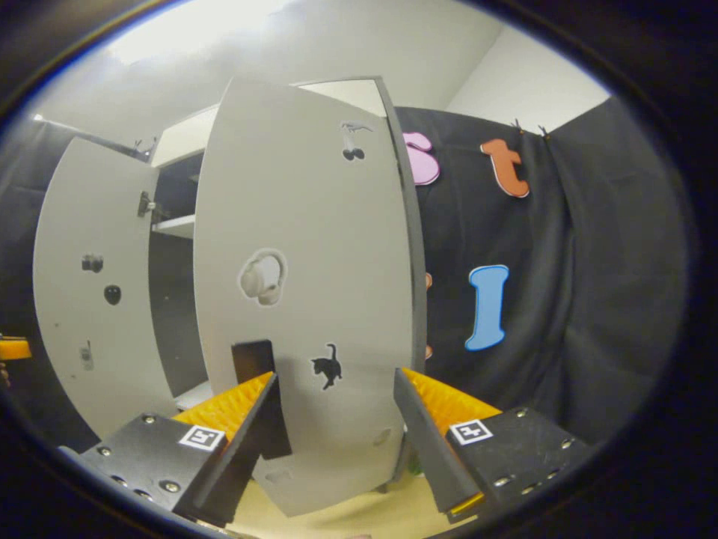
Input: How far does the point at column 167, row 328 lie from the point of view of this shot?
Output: 374 millimeters
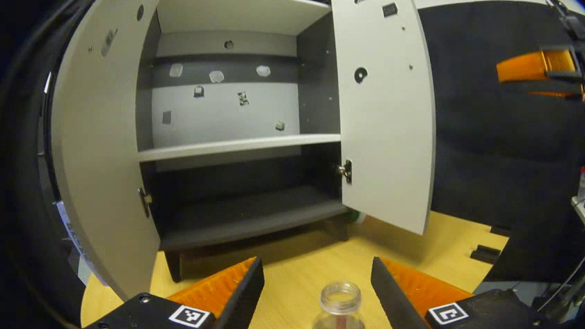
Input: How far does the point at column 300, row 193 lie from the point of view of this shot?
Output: 683 millimeters
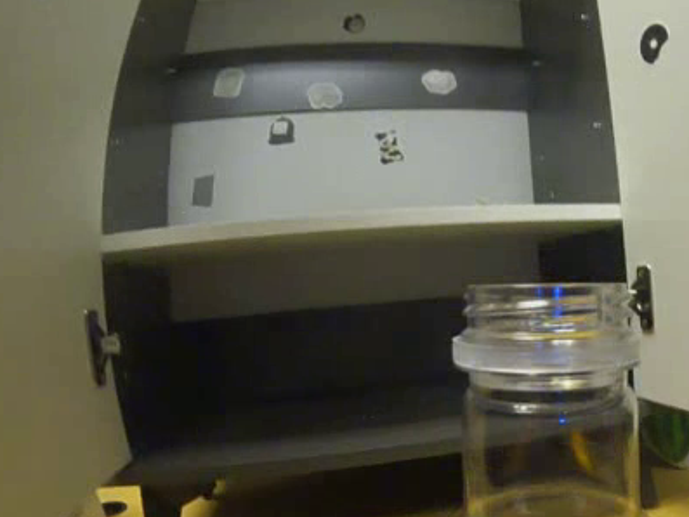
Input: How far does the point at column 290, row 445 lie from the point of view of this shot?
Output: 459 millimeters
